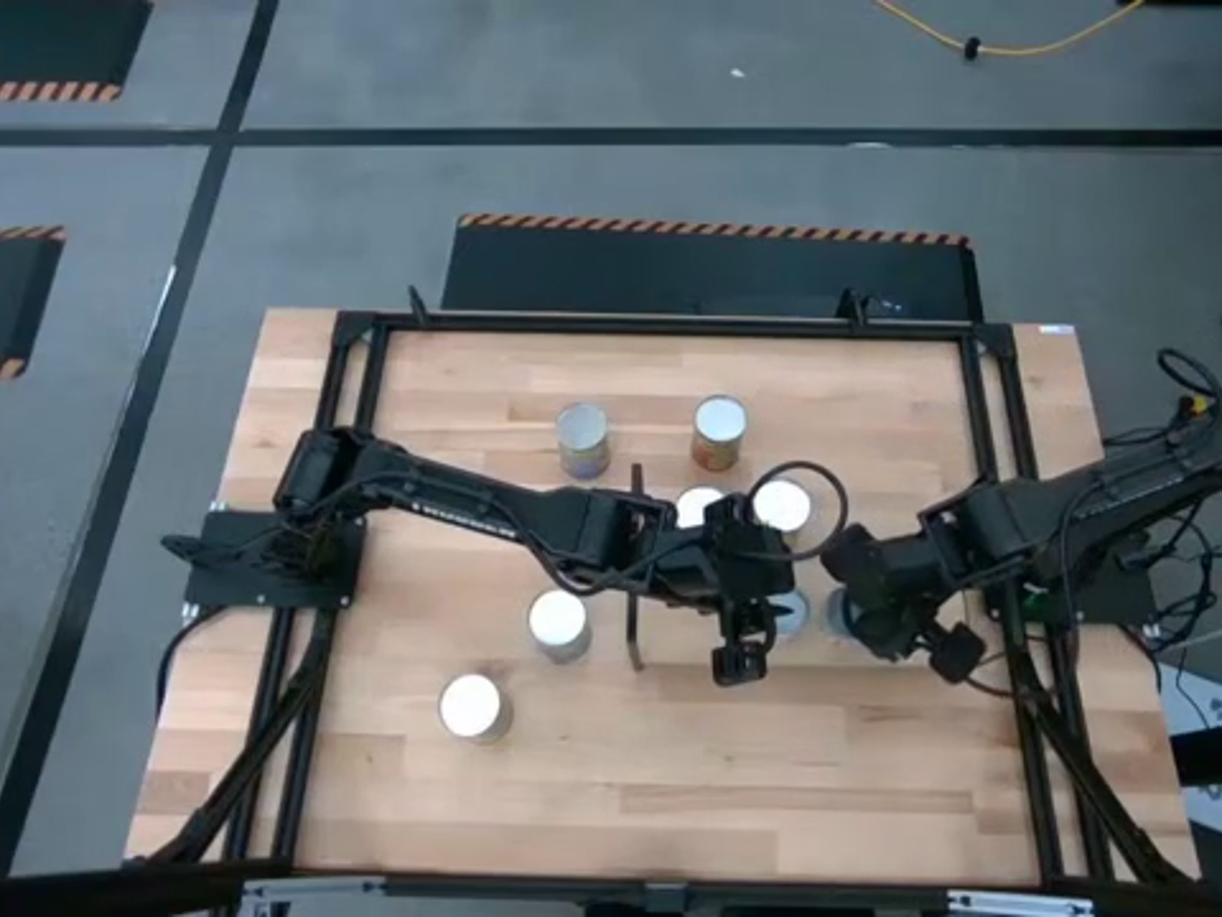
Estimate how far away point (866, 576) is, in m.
0.741
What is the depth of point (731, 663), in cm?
73.9
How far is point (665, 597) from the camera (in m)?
0.722
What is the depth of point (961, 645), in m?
0.830
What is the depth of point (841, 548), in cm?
86.3
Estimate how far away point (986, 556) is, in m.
0.704
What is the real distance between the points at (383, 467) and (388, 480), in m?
0.011
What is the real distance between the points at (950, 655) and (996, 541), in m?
0.177
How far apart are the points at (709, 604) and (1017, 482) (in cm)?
29.3
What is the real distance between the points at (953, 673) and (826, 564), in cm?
16.5
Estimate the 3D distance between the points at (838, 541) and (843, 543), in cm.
0.6
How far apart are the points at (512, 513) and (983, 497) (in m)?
0.407
